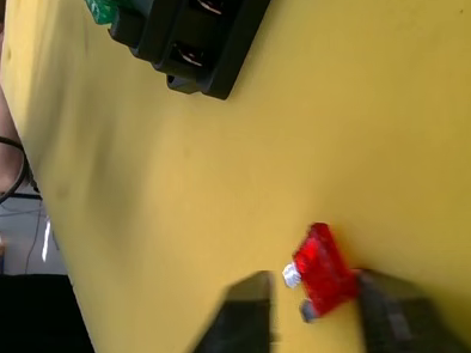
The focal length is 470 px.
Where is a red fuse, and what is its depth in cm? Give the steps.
Pixel: (320, 272)
Edge pixels: (300, 244), (338, 308)
Size in pixels = √((338 − 300)² + (308 − 244)²) = 74 px
Physical size ≈ 1.7 cm
Depth = focal length × physical size / size in pixels = 470 × 1.7 / 74 = 10.8 cm
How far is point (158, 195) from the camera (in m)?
0.182
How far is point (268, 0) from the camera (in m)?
0.126
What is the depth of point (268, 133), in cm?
12.8
